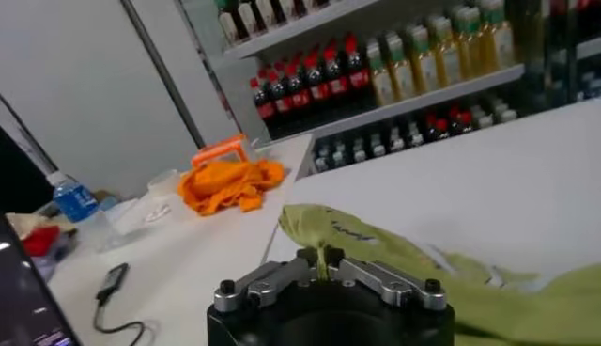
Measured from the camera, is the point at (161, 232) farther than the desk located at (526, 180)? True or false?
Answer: True.
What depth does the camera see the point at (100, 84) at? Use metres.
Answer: 1.765 m.
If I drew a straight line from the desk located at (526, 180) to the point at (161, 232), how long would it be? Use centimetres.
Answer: 69.7 cm.
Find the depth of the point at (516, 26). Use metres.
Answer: 0.893 m.
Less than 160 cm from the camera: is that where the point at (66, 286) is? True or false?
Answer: True.
